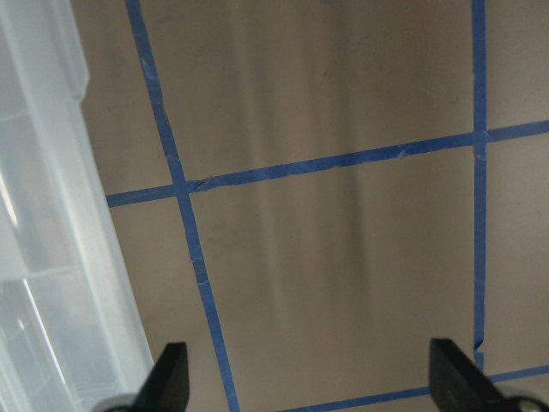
From where the picture was taken, the spot at pixel (291, 294) is about 348 mm away.
Measured in 3D, the distance from the spot at pixel (387, 61) to the spot at pixel (349, 30) is 36 mm.
Measured from the camera, the spot at pixel (42, 210) is 301 mm away.
Straight-line distance, the spot at pixel (291, 294) to the spot at pixel (350, 361): 93 mm.
Compared with the spot at pixel (150, 155), the spot at pixel (350, 361) is farther from the lens by 70 mm.
Seen from the camera, the spot at pixel (349, 30) lies at a depth of 283 mm.
